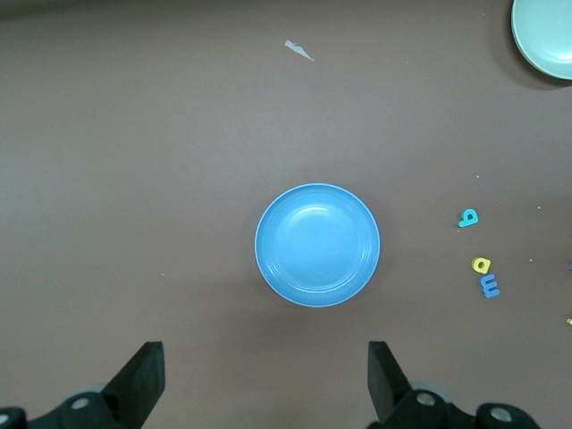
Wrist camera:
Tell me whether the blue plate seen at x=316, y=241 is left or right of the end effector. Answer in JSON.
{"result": "right"}
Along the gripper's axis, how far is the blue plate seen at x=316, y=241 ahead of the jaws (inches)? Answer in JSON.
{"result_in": 15.8}
